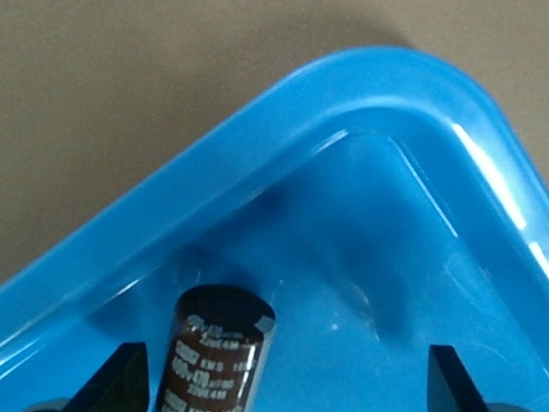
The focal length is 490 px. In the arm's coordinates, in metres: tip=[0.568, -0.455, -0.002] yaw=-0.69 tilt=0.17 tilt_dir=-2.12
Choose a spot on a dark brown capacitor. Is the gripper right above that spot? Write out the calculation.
Dark brown capacitor: pixel (213, 373)
Where the gripper would land: (287, 370)
Error right in the picture ≈ -0.018 m
Error up in the picture ≈ 0.020 m
Picture right, in the arm's axes = (cos(yaw), sin(yaw)) = (cos(-0.69), sin(-0.69)) = (0.771, -0.637)
Picture up, in the arm's axes = (-sin(yaw), cos(yaw)) = (0.637, 0.771)
Move = error right × picture right + error up × picture up = -0.018 × (0.771, -0.637) + 0.020 × (0.637, 0.771) = (-0.001, 0.027) m
Goal = tip + move = (0.568, -0.455) + (-0.001, 0.027) = (0.567, -0.428) m
Length of the move = √((-0.001)² + 0.027²) = 0.027 m
Lined up (within 0.02 m)? 0.027 ≥ 0.02, so no
